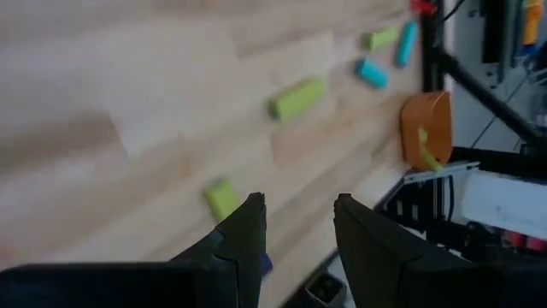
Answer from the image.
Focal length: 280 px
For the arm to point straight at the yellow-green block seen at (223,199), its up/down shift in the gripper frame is 8.0 centimetres down.
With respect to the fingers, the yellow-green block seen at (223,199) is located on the left.
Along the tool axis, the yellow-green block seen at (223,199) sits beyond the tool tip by 14.9 centimetres.
